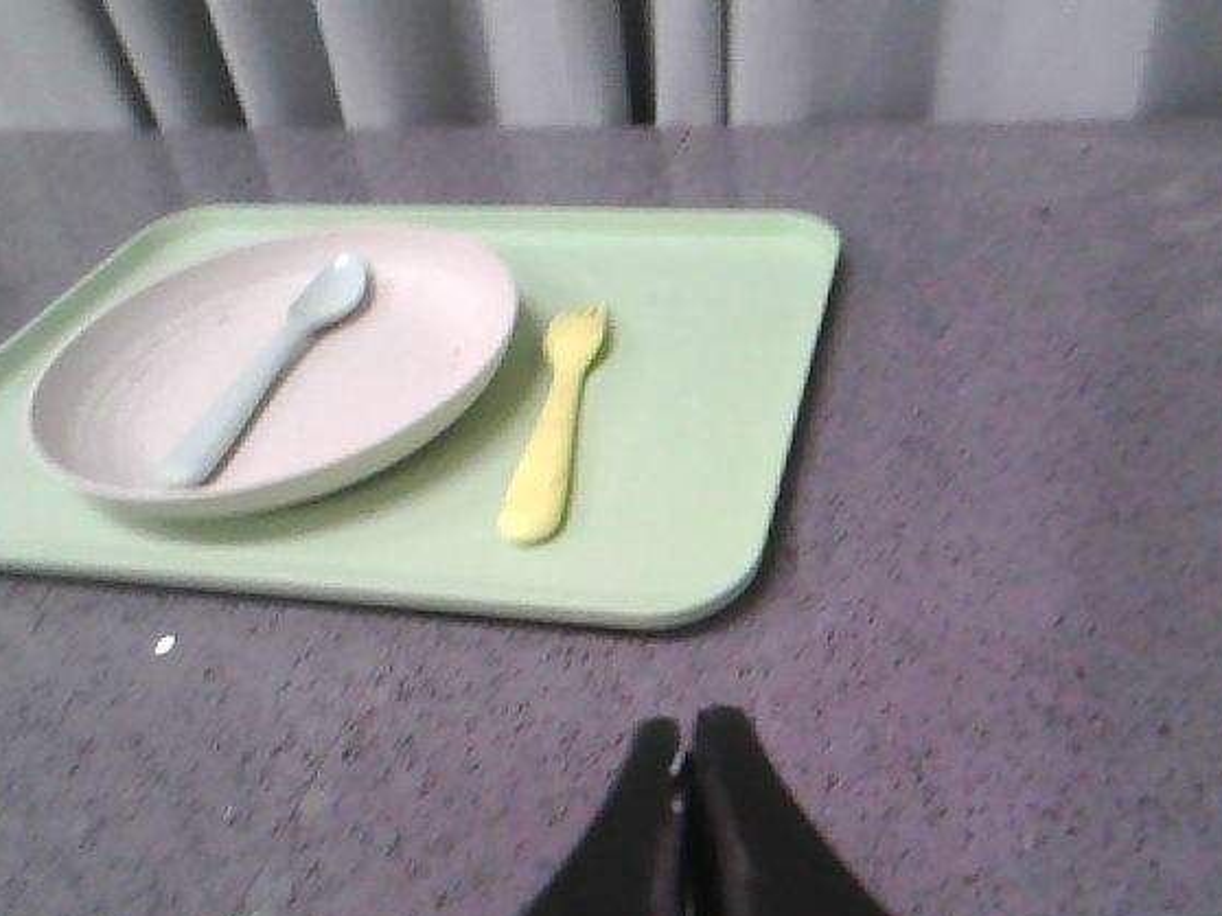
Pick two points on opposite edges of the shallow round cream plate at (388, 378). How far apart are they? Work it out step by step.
Physical size ≈ 19.2 cm
Opposite edges: (41, 452), (515, 294)
Size in pixels = √((515 − 41)² + (452 − 294)²) = 500 px
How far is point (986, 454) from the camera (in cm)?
39.5
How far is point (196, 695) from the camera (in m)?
0.342
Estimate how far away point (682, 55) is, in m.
0.640
